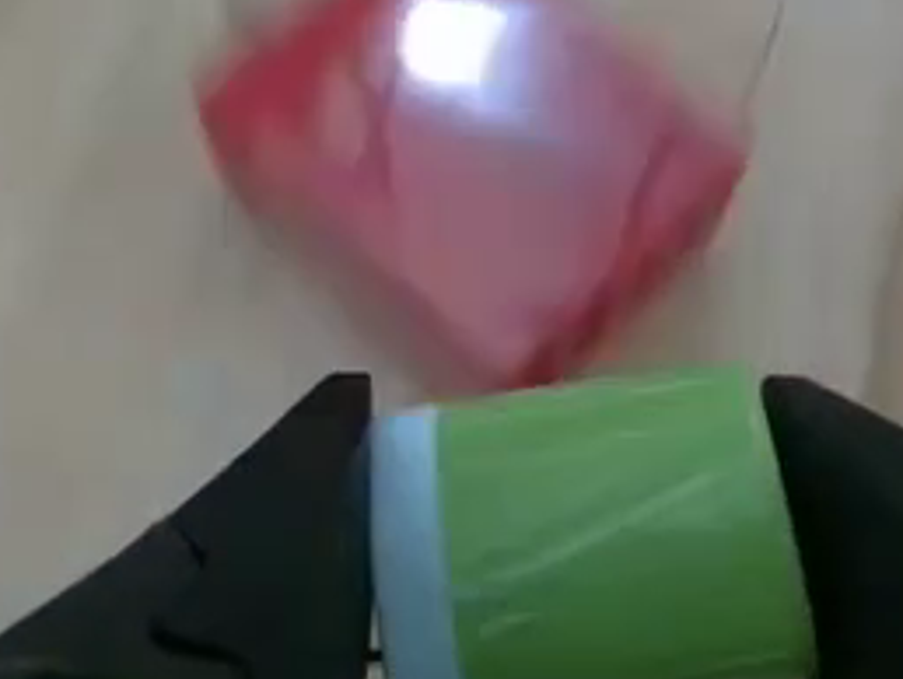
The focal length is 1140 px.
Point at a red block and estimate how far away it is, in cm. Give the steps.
Pixel: (439, 120)
Edges: (347, 277), (594, 14)
Size in pixels = √((594 − 347)² + (277 − 14)²) = 361 px
Real size ≈ 4.6 cm
Distance from the camera = focal length × real size ÷ size in pixels = 1140 × 4.6 ÷ 361 = 14.5 cm
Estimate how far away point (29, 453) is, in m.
0.146
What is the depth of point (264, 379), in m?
0.151
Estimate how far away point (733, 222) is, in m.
0.161
